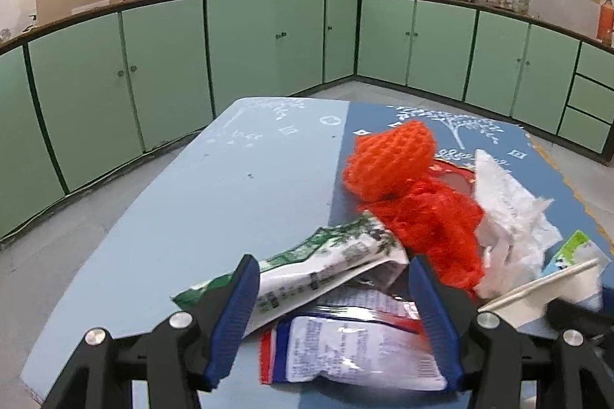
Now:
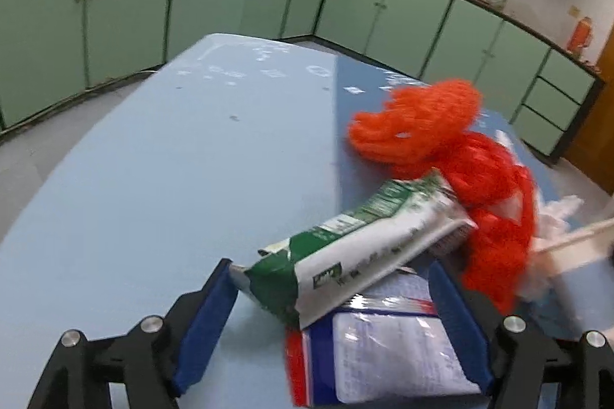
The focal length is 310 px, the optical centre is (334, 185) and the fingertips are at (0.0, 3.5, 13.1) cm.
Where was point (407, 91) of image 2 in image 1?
[367, 138]
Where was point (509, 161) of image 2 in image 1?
[449, 194]
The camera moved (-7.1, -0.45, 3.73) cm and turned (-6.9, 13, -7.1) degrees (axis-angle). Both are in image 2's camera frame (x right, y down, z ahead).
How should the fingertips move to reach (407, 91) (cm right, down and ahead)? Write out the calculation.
Match in image 1: (367, 138)
Lens distortion: small
With the camera's turn undone = (367, 138) rotated by (6.9, -13, 7.1) degrees = (304, 99)
Parallax in x = 304 − 407 = -103 px
Pixels from centre = 304 − 334 = -30 px
Depth = (focal length × move right − pixels from centre × move ahead) / parallax = (310 × (-7.1) − (-30) × 3.73) / (-103) = (-2201 − (-111.9)) / (-103) = -2089.1 / (-103) = 20.3 cm
Right of the camera ≈ 5.0 cm
Down from the camera ≈ -6.5 cm
Offset = (right, down, depth) − fingertips = (5.0, -6.5, 20.3) − (0.0, 3.5, 13.1) = (5.0, -10.0, 7.2) cm
Would the fingertips close on that exact spot? no
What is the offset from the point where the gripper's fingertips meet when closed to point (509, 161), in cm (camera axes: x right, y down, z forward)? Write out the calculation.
Match in image 1: (449, 194)
Lens distortion: too large to triangulate
Depth ≈ 17.8 cm
Right of the camera ≈ 11.3 cm
Down from the camera ≈ -1.6 cm
Offset = (right, down, depth) − fingertips = (11.3, -1.6, 17.8) − (0.0, 3.5, 13.1) = (11.3, -5.1, 4.7) cm
Would the fingertips close on that exact spot? no
